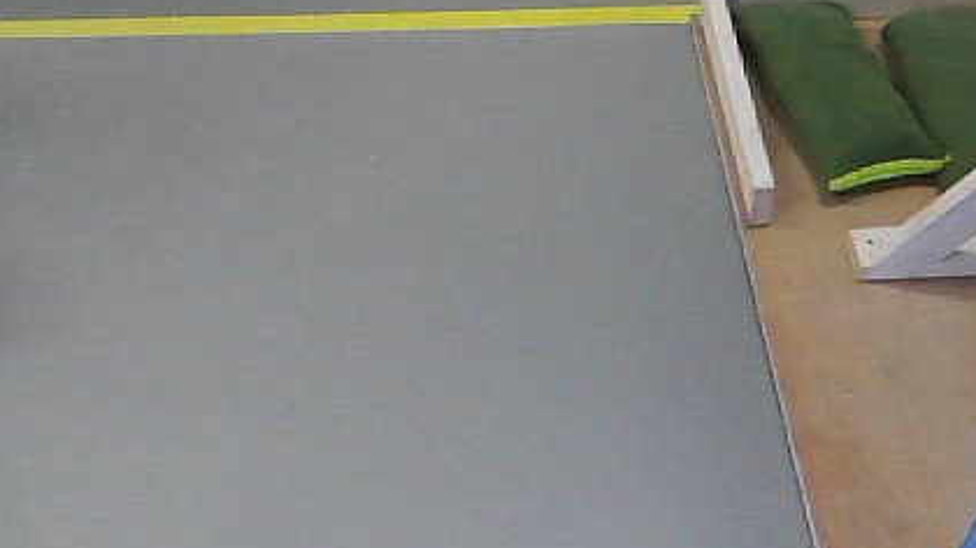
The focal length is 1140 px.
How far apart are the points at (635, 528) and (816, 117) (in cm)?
75.9
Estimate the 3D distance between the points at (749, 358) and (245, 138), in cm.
93.6
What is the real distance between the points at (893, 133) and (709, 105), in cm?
32.1
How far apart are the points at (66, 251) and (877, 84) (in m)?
1.326
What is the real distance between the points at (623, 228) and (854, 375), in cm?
43.4
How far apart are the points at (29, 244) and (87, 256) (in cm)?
10.6
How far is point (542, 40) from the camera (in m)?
2.067
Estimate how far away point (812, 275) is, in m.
1.699
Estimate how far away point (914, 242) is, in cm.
162.6
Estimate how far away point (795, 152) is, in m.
1.844
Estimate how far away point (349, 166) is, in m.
1.868
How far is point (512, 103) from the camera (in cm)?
196.7
